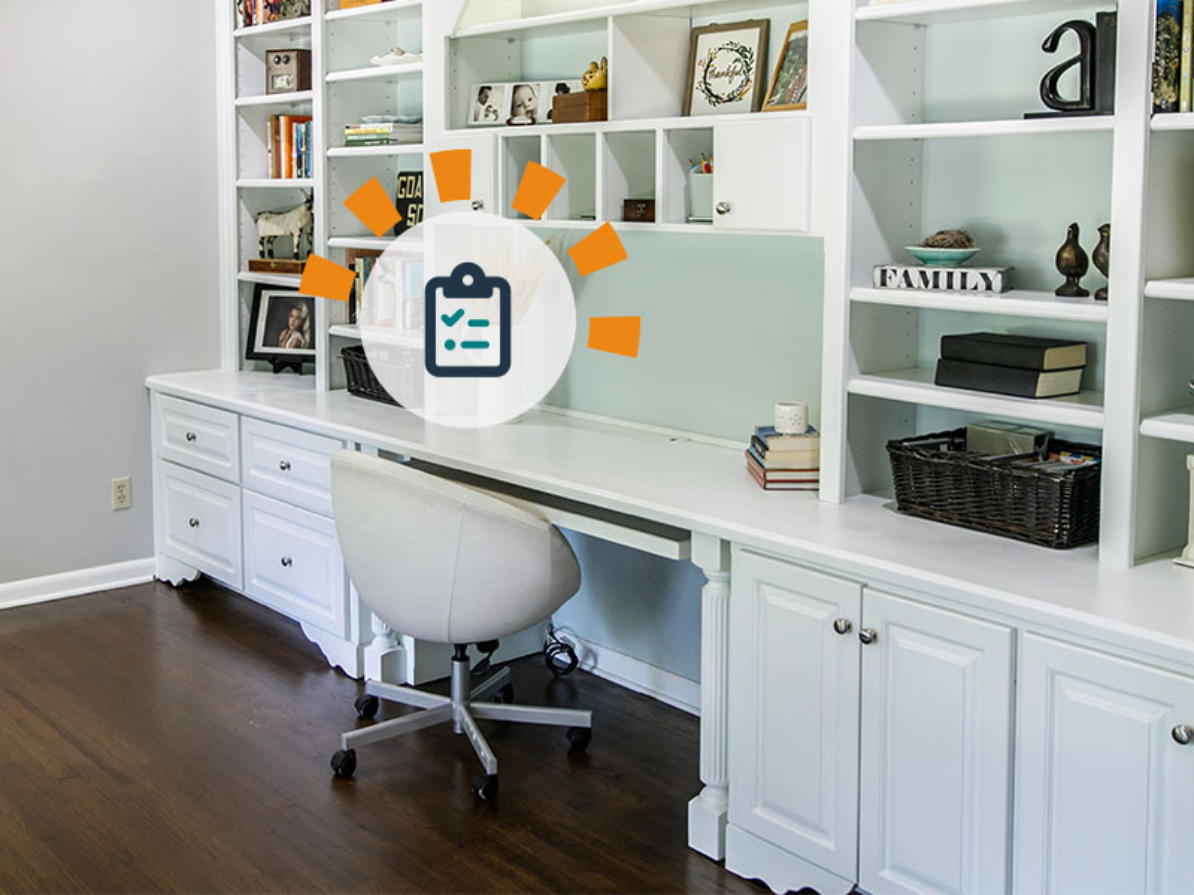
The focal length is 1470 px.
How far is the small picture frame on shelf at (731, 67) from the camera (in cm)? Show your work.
Edges: (727, 23), (727, 114)
Physical size ≈ 21.0 cm
Size in pixels = 114 − 23 = 91 px
Depth = focal length × physical size ÷ size in pixels = 1470 × 21.0 ÷ 91 = 339.2 cm
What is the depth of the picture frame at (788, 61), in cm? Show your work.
Edges: (792, 24), (788, 110)
Physical size ≈ 19.1 cm
Size in pixels = √((792 − 788)² + (110 − 24)²) = 86 px
Depth = focal length × physical size ÷ size in pixels = 1470 × 19.1 ÷ 86 = 326.5 cm
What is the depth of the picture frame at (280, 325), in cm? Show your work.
Edges: (278, 288), (278, 373)
Physical size ≈ 29.4 cm
Size in pixels = 373 − 288 = 85 px
Depth = focal length × physical size ÷ size in pixels = 1470 × 29.4 ÷ 85 = 508.4 cm
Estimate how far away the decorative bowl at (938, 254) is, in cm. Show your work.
Edges: (905, 248), (978, 251)
Physical size ≈ 14.5 cm
Size in pixels = √((978 − 905)² + (251 − 248)²) = 73 px
Depth = focal length × physical size ÷ size in pixels = 1470 × 14.5 ÷ 73 = 292.0 cm
